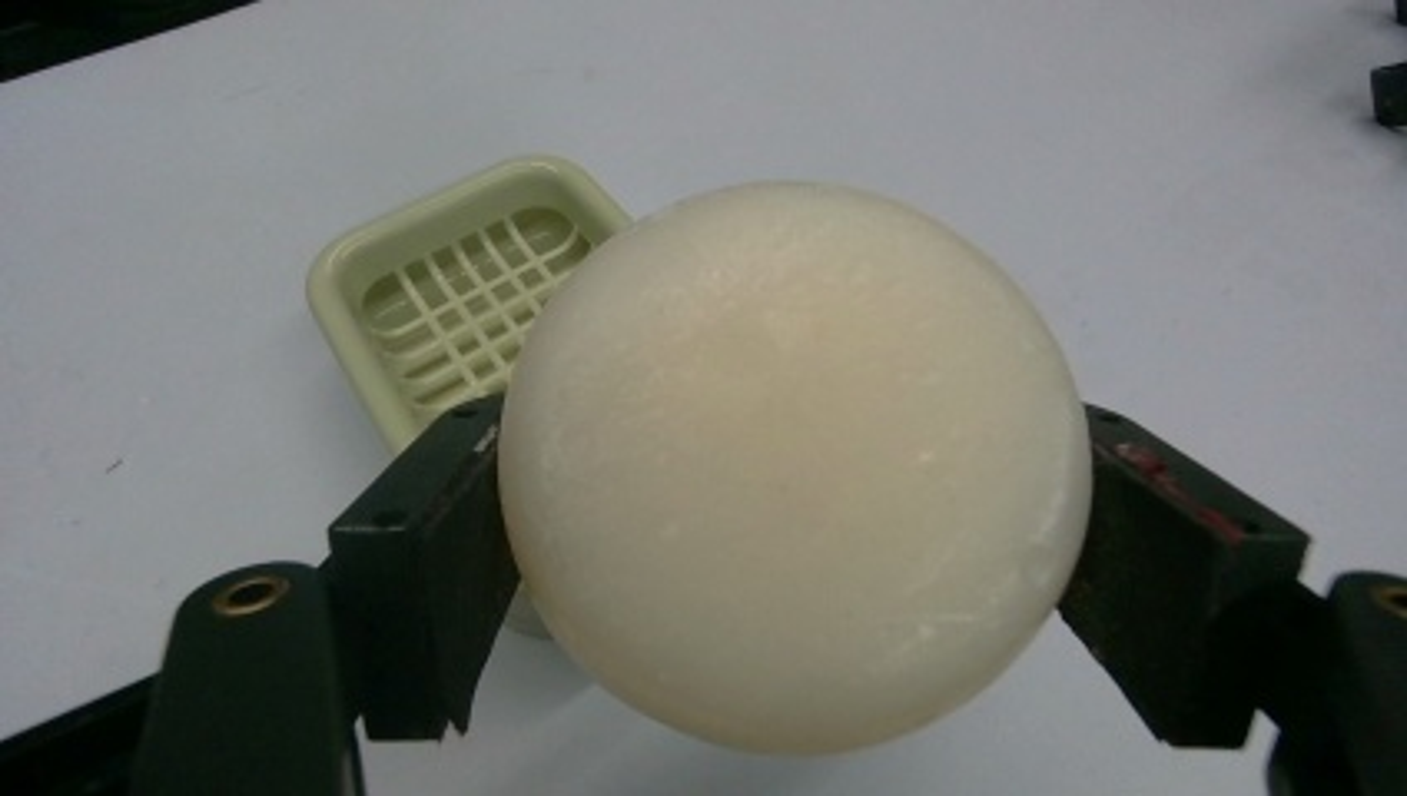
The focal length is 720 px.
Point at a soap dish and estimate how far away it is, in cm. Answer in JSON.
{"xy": [439, 283], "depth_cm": 20.9}
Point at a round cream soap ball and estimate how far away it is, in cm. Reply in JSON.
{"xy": [794, 465], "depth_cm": 7.0}
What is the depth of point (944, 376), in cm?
7.2
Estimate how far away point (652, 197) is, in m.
0.250
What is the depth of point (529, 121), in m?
0.268
